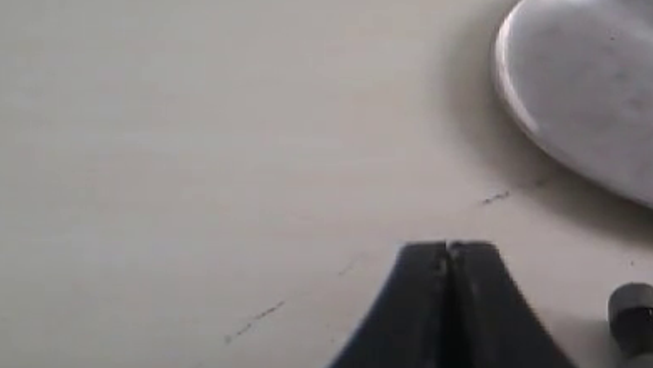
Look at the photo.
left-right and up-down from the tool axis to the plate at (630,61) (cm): right 10.6, down 8.2
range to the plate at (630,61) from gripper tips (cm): 37.1
